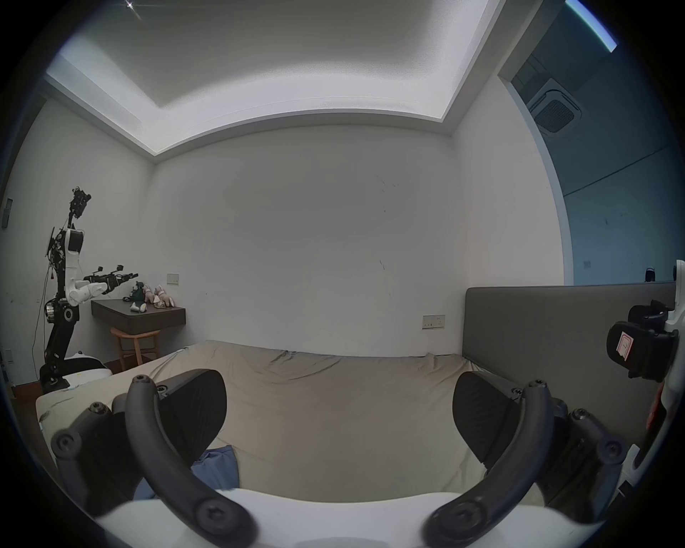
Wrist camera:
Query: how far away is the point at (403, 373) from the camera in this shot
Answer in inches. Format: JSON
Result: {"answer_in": 41.1}
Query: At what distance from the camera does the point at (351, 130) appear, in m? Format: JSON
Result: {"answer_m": 1.441}
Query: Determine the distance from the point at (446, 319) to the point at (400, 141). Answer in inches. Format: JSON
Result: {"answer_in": 57.9}
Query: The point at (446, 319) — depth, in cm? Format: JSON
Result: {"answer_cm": 133.3}
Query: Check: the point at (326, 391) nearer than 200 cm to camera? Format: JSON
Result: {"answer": true}
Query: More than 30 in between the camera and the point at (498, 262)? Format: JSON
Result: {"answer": true}
